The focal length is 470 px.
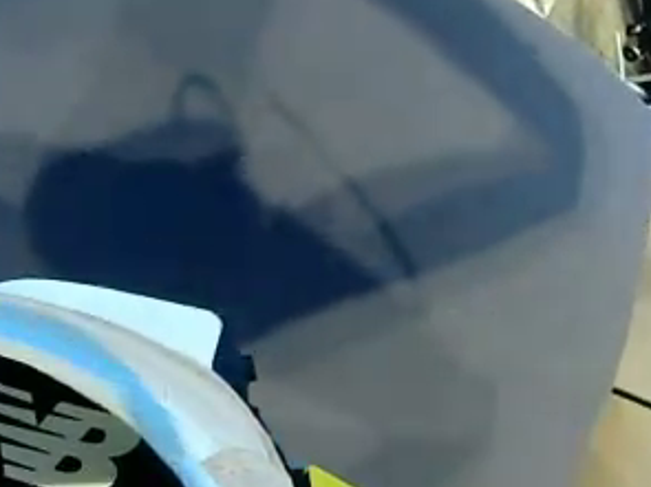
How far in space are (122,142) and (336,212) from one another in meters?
0.185

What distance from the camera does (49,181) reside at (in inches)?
12.25

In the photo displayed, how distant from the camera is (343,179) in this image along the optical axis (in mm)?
397

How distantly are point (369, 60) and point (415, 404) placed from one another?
0.331m

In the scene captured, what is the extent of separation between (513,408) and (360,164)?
335mm

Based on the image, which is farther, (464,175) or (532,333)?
(532,333)

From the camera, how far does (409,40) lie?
413 mm

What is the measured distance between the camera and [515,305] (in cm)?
47.9

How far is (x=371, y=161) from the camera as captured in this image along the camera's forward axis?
1.330 ft

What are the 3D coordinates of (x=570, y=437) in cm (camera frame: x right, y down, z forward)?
(34.9, 25.8, 54.6)

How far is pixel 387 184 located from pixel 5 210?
1.053 feet

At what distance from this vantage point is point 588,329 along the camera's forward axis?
535mm

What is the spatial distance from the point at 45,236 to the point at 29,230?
1.4cm

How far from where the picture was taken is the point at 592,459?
48.78 inches

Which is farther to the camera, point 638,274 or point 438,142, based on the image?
point 638,274

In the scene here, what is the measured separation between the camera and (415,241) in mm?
427

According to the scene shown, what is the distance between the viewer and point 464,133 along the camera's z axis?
44.0cm

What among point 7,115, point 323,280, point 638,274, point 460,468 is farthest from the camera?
point 638,274

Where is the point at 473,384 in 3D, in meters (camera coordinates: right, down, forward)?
(0.161, 0.147, 0.466)

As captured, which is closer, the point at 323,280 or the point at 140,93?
the point at 140,93

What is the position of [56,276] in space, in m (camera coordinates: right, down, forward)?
(-0.206, 0.022, 0.316)

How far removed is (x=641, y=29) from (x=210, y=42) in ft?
7.319

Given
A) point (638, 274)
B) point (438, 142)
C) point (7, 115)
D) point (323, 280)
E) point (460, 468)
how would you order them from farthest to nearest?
point (638, 274)
point (460, 468)
point (438, 142)
point (323, 280)
point (7, 115)
